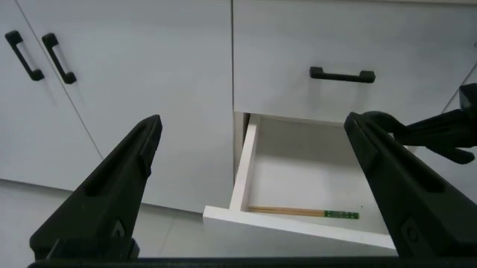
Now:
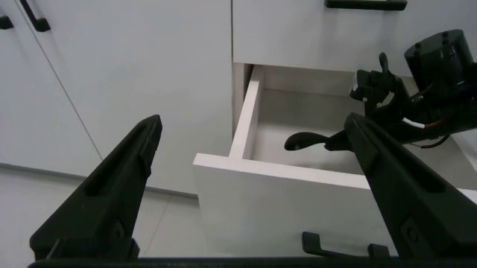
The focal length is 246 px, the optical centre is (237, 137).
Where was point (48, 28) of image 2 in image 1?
[75, 80]
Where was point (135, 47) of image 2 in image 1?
[149, 98]
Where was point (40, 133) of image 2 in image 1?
[60, 159]
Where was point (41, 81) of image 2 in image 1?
[65, 119]
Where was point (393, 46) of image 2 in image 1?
[367, 108]
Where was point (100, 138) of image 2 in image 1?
hidden
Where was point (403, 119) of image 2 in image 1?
hidden
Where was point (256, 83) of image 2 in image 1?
[254, 126]
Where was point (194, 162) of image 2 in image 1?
[204, 217]
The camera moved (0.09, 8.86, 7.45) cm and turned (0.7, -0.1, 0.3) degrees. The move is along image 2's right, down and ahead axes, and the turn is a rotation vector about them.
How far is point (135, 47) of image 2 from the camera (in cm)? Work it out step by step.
Match in image 1: (149, 98)
Lens distortion: small
Without the rotation = (149, 98) rotated by (-0.7, 0.1, -0.3) degrees = (149, 102)
Parallax in y = 102 - 47 = 55 px
Pixels from centre = 102 - 137 = -35 px
Depth = (focal length · move down - pixels from centre · move ahead) / parallax = (246 · 8.86 - (-35) · 7.45) / 55 = (2179.56 - (-260.75)) / 55 = 2440.31 / 55 = 44.4 cm
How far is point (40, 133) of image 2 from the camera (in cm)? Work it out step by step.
Match in image 1: (60, 159)
Lens distortion: small
Without the rotation = (60, 159) rotated by (-0.7, 0.1, -0.3) degrees = (61, 163)
Parallax in y = 163 - 133 = 30 px
Pixels from centre = 163 - 137 = 26 px
Depth = (focal length · move down - pixels from centre · move ahead) / parallax = (246 · 8.86 - 26 · 7.45) / 30 = (2179.56 - 193.7) / 30 = 1985.86 / 30 = 66.2 cm
